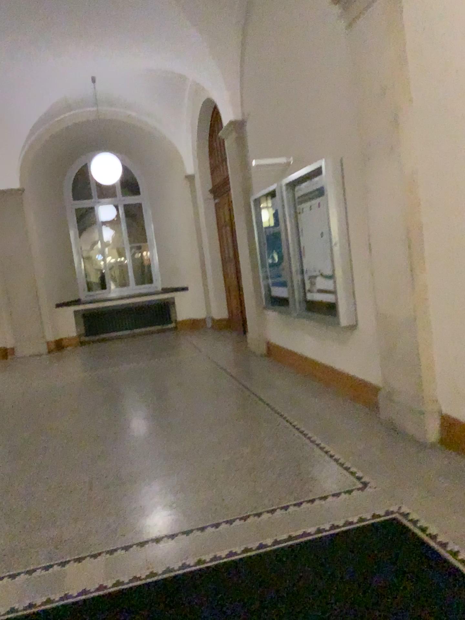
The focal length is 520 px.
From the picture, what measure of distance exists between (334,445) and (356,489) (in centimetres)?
73

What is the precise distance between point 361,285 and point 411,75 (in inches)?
68.5

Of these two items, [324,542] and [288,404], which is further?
[288,404]

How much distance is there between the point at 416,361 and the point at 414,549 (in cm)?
150

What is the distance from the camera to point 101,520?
121 inches

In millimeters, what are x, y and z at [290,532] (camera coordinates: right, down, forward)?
(310, 1203, 2701)

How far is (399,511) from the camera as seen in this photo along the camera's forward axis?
9.14 ft

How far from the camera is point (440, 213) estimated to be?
10.7 ft

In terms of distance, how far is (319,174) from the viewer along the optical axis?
4.71m

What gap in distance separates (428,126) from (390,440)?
219cm

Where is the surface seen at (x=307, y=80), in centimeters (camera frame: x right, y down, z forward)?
(71, -208, 480)

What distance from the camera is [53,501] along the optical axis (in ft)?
11.3

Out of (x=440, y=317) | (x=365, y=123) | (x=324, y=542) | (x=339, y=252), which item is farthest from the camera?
(x=339, y=252)

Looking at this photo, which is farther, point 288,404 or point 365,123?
point 288,404

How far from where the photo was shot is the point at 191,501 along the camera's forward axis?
3189 mm

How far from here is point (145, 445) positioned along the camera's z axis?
4293 millimetres

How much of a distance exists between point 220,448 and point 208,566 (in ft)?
5.19

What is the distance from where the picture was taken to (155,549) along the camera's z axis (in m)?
2.69

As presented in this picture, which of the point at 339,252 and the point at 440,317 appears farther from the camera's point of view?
the point at 339,252

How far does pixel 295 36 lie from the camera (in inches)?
196

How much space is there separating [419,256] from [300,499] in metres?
1.76

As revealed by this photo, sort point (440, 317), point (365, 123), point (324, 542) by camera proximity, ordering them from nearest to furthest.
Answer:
1. point (324, 542)
2. point (440, 317)
3. point (365, 123)

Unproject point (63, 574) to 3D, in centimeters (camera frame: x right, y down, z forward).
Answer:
(-84, 135, 257)
